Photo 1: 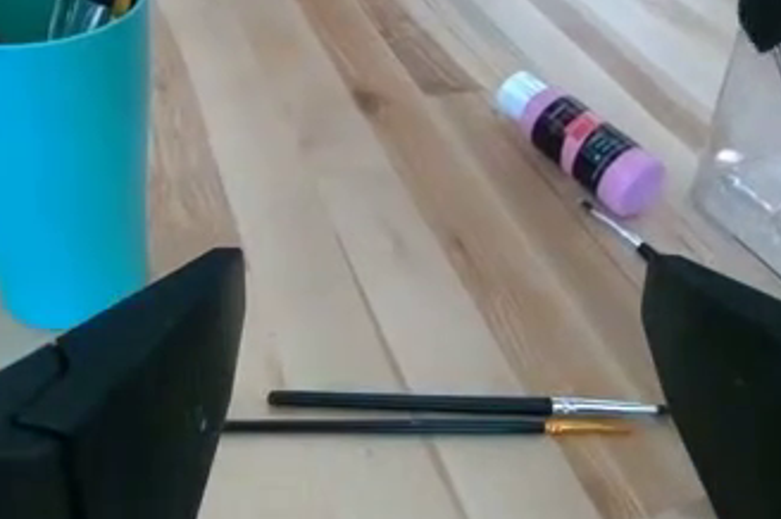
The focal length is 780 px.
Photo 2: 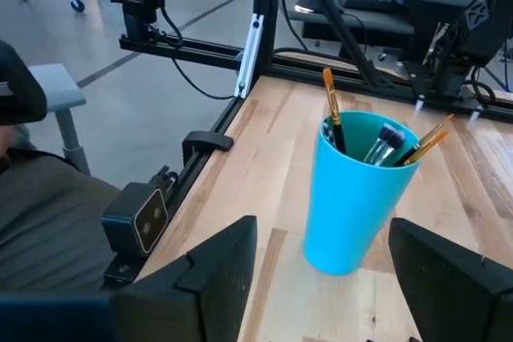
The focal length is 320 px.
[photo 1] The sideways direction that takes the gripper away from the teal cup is right.
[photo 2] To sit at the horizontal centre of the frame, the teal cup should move left.
